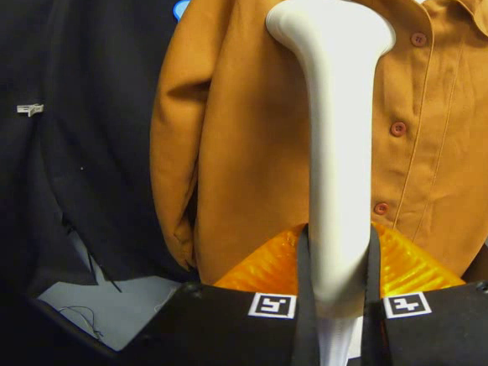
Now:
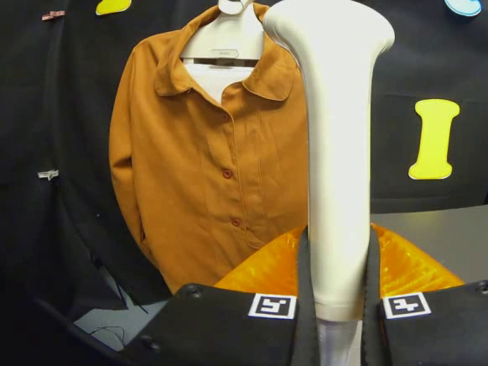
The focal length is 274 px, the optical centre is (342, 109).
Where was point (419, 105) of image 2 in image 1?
out of view
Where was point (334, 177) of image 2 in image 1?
moved
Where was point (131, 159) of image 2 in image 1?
[210, 81]
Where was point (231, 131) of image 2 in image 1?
[422, 63]
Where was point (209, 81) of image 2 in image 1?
out of view
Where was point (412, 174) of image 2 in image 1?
hidden
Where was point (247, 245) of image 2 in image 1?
hidden
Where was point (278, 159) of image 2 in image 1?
[472, 116]
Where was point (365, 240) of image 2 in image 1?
on the gripper
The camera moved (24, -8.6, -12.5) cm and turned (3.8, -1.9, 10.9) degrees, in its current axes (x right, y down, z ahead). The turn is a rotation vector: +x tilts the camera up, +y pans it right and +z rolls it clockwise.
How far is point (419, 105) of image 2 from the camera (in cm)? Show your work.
In image 1: out of view, so can't triangulate
Estimated depth ≈ 85.2 cm
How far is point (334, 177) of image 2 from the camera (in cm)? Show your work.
In image 1: it moved, so can't triangulate
Estimated depth ≈ 11.5 cm
